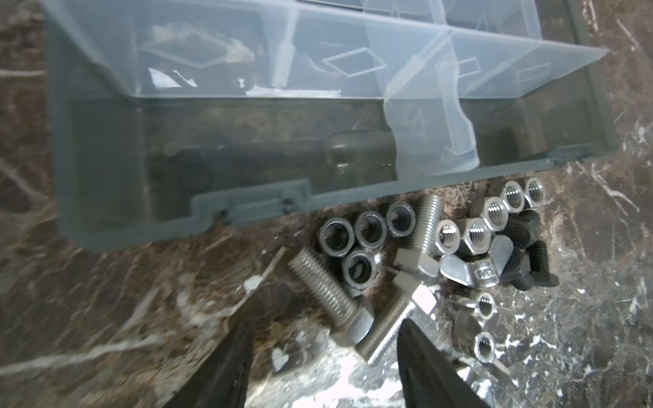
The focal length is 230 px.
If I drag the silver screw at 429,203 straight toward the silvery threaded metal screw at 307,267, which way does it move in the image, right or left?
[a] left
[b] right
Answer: a
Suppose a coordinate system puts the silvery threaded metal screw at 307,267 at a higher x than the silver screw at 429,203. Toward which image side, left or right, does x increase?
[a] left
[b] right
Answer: a
